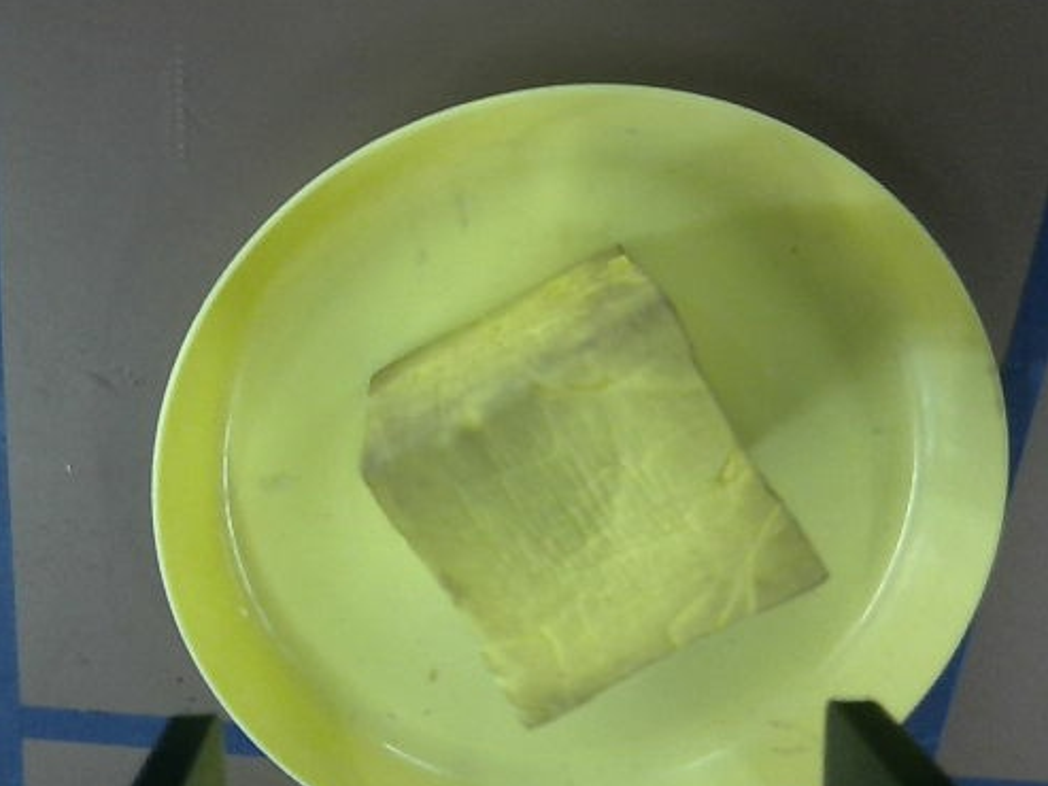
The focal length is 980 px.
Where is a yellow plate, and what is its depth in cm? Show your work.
Pixel: (827, 315)
Endpoints: (154, 475), (1004, 475)
Span in pixels = 1004 - 154 = 850 px
Physical span ~ 18.6 cm
Depth = focal length * physical span / span in pixels = 980 * 18.6 / 850 = 21.4 cm
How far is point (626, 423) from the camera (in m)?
0.185
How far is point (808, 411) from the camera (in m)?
0.225
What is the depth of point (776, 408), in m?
0.224
